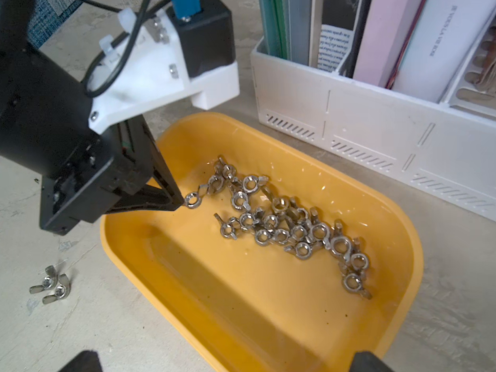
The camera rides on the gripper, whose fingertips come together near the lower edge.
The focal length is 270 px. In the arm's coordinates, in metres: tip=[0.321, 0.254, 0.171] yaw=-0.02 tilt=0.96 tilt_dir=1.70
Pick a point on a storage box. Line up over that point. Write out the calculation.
Storage box: pixel (416, 261)
Spot straight below the gripper: (261, 368)
Offset right in the image ~ 0.110 m
Offset up in the image ~ 0.059 m
Image right, in the arm's axes = (cos(yaw), sin(yaw)) = (cos(-0.02), sin(-0.02)) = (1.000, -0.020)
Image up, in the arm's axes = (-sin(yaw), cos(yaw)) = (0.020, 1.000)
Move = offset right * image right + offset up * image up = 0.110 * (1.000, -0.020) + 0.059 * (0.020, 1.000) = (0.111, 0.057) m
Target = tip + move = (0.321, 0.254) + (0.111, 0.057) = (0.432, 0.311) m
Distance to move = sqrt(0.111**2 + 0.057**2) = 0.125 m
Already lined up (within 0.02 m)? 0.125 >= 0.02, so no
